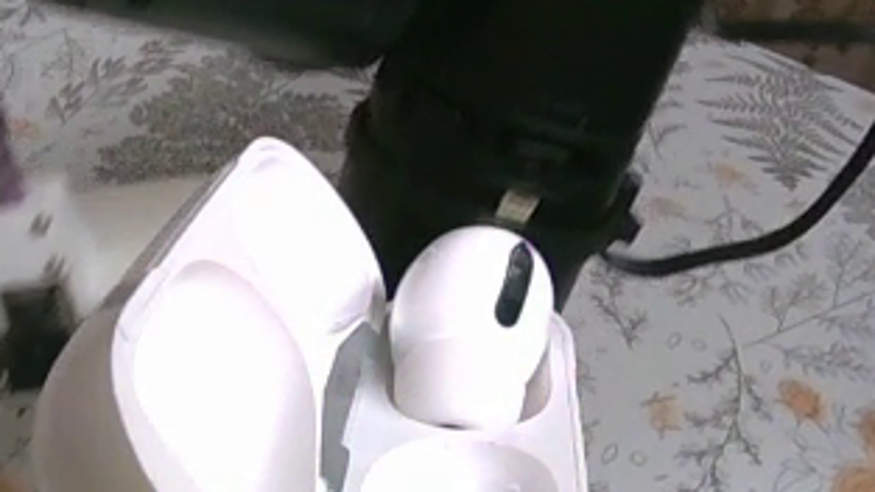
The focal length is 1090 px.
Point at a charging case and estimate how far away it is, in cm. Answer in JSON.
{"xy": [227, 459], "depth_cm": 7.3}
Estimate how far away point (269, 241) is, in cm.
9.8
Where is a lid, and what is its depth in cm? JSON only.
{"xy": [247, 297], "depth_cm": 8.7}
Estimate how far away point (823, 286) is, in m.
0.535
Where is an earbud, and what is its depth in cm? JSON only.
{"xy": [471, 320], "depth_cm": 9.6}
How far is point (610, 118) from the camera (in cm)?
20.8
